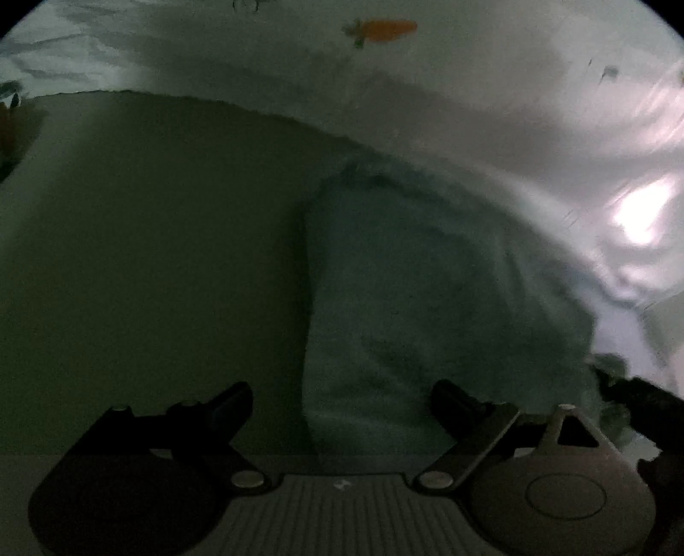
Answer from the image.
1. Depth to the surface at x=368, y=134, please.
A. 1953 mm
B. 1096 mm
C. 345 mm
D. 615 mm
C
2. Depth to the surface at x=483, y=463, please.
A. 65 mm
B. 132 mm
A
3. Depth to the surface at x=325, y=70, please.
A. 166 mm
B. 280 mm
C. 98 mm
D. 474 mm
B
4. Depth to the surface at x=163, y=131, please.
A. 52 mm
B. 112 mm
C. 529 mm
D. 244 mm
D
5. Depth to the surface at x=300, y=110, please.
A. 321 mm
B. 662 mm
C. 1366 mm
A
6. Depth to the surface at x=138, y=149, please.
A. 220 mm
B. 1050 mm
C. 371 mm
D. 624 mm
A
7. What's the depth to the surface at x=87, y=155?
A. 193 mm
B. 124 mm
A
